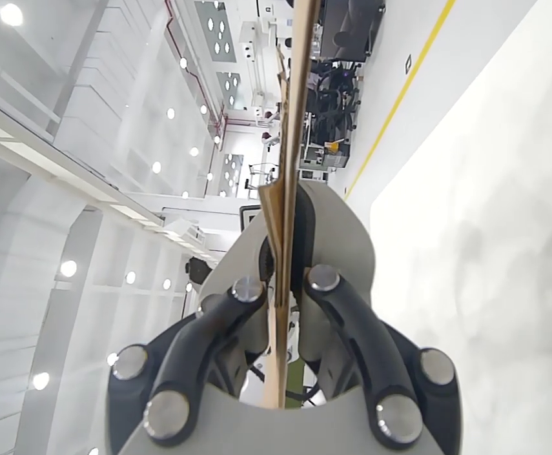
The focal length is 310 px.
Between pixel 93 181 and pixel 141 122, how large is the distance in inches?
77.18

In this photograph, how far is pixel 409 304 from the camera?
498 mm

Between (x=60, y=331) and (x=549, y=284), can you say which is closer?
(x=549, y=284)

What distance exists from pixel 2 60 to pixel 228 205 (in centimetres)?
396.3

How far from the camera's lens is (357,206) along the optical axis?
11.924ft

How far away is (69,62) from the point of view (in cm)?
467.2

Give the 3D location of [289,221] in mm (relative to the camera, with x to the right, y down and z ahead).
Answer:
(4, -2, 95)

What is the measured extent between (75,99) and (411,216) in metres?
5.532

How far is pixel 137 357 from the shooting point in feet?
0.250

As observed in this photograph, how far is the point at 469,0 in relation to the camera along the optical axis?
1385mm

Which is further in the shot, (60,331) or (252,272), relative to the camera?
(60,331)

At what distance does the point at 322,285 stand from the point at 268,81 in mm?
8068

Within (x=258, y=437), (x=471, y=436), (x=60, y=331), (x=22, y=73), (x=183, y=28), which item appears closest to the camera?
(x=258, y=437)

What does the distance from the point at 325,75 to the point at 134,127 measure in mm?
4047

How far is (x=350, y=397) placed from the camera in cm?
6.5

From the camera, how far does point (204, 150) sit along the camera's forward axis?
8.065m

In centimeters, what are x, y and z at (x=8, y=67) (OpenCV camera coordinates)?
(-348.8, -206.4, 379.8)

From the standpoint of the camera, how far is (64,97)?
15.141 feet

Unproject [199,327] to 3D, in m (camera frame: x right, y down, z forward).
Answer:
(-0.019, 0.024, 0.078)

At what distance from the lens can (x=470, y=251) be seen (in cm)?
33.2

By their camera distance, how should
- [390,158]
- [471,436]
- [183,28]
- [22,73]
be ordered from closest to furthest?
[471,436]
[390,158]
[22,73]
[183,28]

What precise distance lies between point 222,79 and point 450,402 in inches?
344.25

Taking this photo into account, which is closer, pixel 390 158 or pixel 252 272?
pixel 252 272
